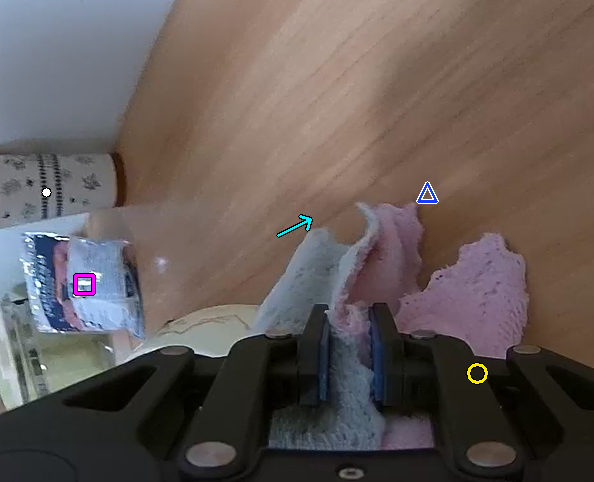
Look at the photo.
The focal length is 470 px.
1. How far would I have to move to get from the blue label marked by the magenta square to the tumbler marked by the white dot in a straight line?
Approx. 11.9 cm
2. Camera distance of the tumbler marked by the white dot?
Approx. 46.2 cm
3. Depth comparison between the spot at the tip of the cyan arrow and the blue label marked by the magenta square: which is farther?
The blue label marked by the magenta square
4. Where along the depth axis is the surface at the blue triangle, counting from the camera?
Approx. 18.6 cm
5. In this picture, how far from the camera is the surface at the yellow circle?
Approx. 7.9 cm
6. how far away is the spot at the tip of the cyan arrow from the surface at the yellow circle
Approx. 17.7 cm
